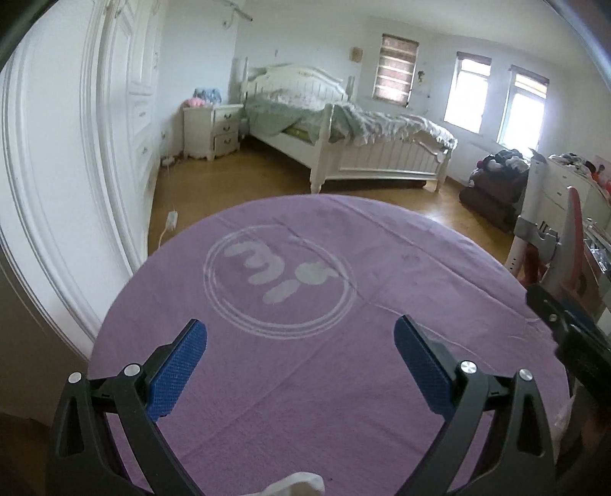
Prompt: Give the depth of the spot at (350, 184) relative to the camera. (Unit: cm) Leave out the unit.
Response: 207

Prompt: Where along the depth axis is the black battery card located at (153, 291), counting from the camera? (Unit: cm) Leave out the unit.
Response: No black battery card visible.

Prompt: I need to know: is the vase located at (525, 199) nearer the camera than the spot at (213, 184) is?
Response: Not visible.

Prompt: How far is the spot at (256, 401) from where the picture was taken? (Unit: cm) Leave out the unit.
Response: 13

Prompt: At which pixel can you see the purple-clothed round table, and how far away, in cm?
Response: (382, 275), 25 cm

